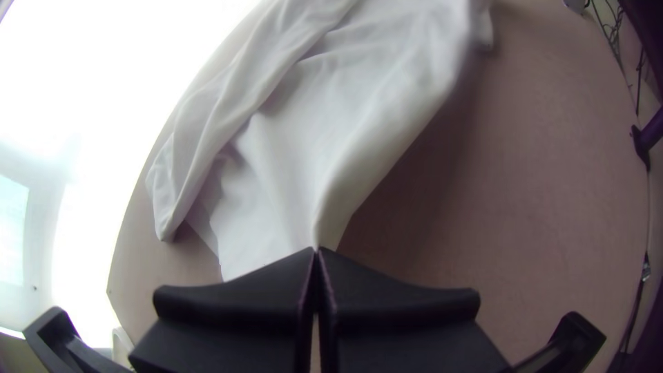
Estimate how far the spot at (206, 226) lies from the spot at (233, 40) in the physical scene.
Looks like 35.4 centimeters.
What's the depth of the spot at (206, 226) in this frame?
That's 24.7 centimeters.
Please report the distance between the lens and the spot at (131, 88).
The camera is 38.7 centimeters from the spot at (131, 88).
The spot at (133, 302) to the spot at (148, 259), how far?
It's about 9.6 centimeters.
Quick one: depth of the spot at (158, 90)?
Close to 44.0 centimeters.
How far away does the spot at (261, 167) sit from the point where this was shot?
21.8 centimeters or so.
